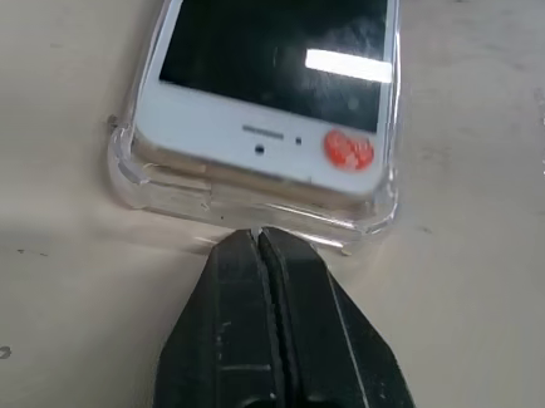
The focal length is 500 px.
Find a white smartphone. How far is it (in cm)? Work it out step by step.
Location: (270, 75)
Edges: (162, 18), (395, 62)
Apparent span = √((395 − 162)² + (62 − 18)²) = 237 px
Physical span ≈ 5.6 cm
Distance = focal length × physical span ÷ apparent span = 500 × 5.6 ÷ 237 = 11.8 cm
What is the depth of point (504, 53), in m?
0.139
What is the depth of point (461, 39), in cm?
13.7
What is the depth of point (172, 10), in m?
0.113
